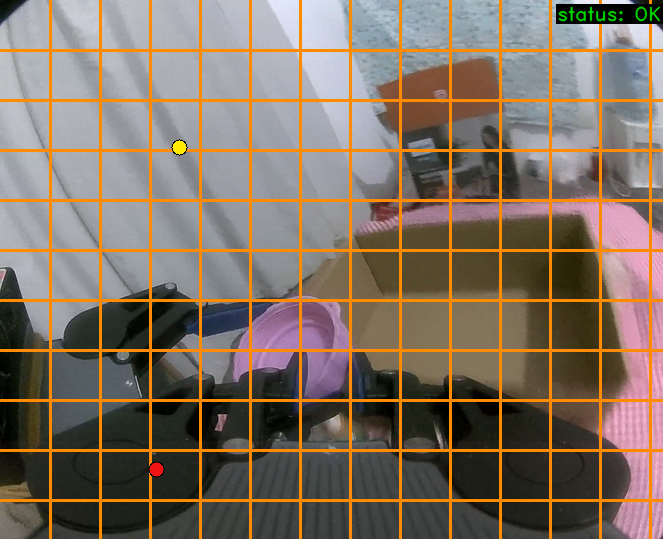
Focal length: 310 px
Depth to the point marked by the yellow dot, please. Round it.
Close to 39 inches.
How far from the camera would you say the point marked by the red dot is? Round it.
2 inches from the camera.
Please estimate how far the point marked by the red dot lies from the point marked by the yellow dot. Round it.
I get 48 inches.
